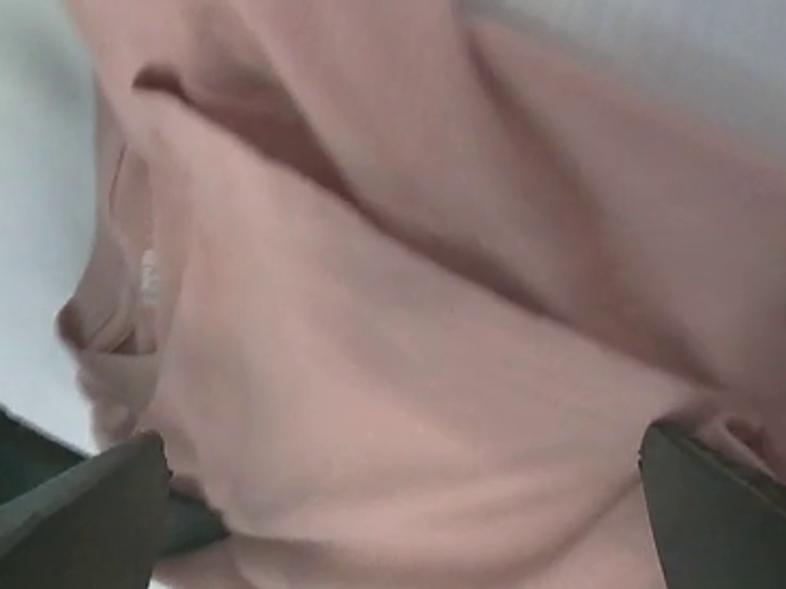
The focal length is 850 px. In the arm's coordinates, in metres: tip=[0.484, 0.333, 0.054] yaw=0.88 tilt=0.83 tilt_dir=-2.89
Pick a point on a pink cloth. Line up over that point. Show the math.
Pink cloth: at (412, 273)
Where the gripper would land: (524, 368)
Offset right in the image ≈ -0.029 m
Offset up in the image ≈ 0.015 m
Image right, in the arm's axes = (cos(yaw), sin(yaw)) = (cos(0.88), sin(0.88)) = (0.637, 0.771)
Image up, in the arm's axes = (-sin(yaw), cos(yaw)) = (-0.771, 0.637)
Move = offset right · image right + offset up · image up = -0.029 · (0.637, 0.771) + 0.015 · (-0.771, 0.637) = (-0.030, -0.013) m
Goal = tip + move = (0.484, 0.333) + (-0.030, -0.013) = (0.454, 0.320) m
Distance to move = √((-0.030)² + (-0.013)²) = 0.033 m
Already lined up (within 0.02 m)? 0.033 ≥ 0.02, so no
